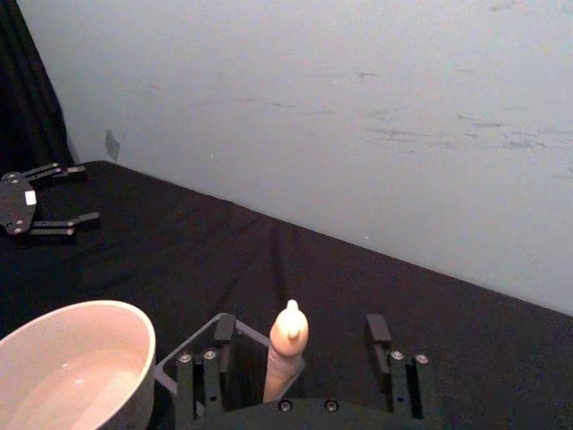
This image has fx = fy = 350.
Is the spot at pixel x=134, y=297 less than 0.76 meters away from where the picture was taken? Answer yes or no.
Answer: yes
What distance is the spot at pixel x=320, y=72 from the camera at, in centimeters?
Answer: 40.9 centimeters
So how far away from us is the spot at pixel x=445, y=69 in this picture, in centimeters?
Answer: 33.1 centimeters
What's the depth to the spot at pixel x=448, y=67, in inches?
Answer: 12.9 inches
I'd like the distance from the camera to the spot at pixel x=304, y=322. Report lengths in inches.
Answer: 6.2 inches
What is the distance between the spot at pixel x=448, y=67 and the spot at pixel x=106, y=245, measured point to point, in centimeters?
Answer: 48.8 centimeters
